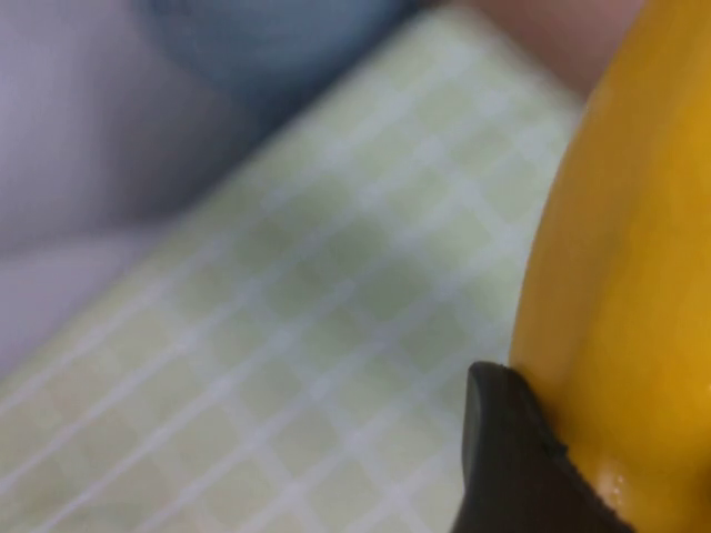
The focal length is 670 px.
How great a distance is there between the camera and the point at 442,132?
38.7 centimetres

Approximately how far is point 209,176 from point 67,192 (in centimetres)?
11.1

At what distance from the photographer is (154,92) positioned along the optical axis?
19.49 inches

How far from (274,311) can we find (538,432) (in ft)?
1.011

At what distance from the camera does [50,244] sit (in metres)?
0.498

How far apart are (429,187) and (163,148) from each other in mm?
214

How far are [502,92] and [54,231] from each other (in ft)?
1.094

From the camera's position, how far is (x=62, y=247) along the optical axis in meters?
0.495

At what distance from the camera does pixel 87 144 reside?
50.6 centimetres

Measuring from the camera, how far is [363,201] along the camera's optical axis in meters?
0.390

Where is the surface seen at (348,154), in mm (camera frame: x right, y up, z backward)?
(-2, 72, -399)

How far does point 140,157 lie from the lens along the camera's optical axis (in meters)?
0.495

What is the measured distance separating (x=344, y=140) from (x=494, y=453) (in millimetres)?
337

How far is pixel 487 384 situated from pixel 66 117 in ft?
1.619

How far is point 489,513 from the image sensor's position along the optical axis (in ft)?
0.220

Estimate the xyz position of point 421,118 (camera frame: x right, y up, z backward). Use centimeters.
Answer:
(4.1, 9.2, -39.2)

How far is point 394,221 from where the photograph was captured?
1.258 ft

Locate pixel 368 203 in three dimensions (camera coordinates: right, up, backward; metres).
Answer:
(0.010, 0.042, -0.389)
